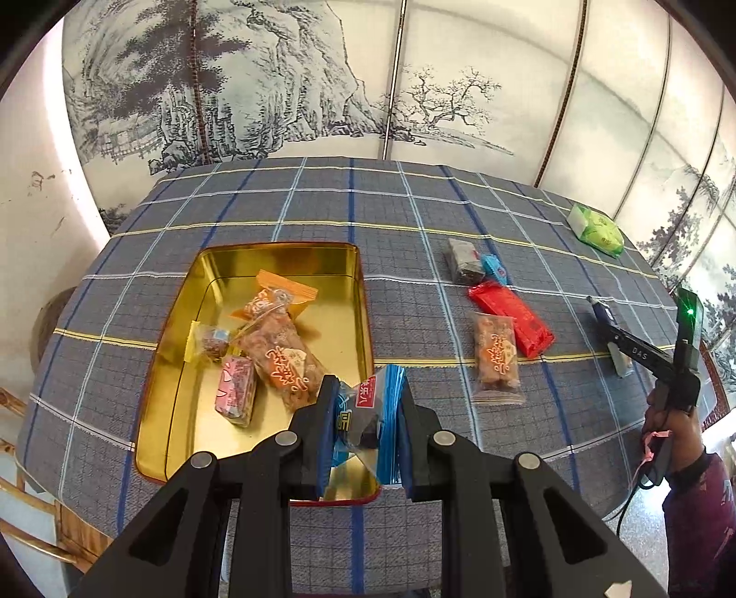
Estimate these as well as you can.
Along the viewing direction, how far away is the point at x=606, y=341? Approximately 274 mm
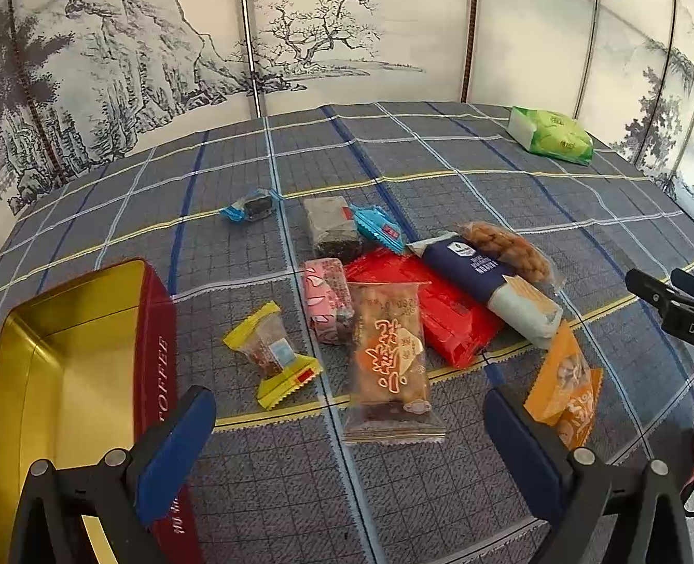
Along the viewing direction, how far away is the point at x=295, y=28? Approximately 488 mm
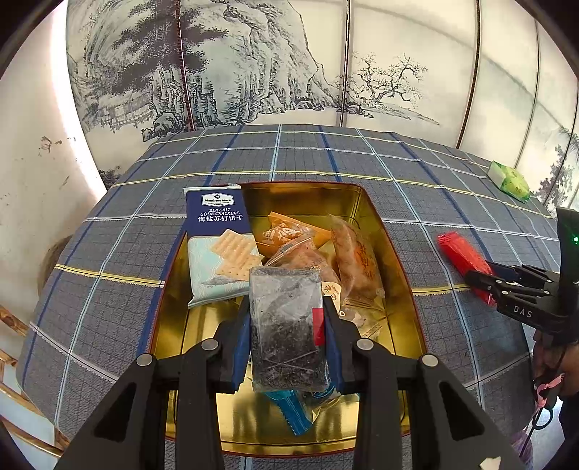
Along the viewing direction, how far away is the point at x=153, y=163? Approximately 402 mm
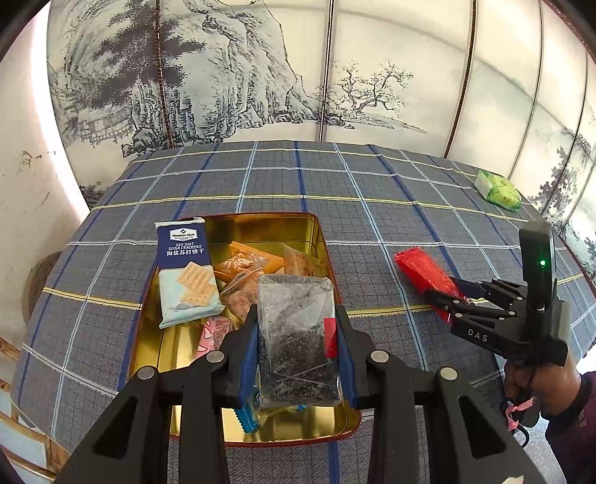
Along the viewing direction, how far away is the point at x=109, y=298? Approximately 225 mm
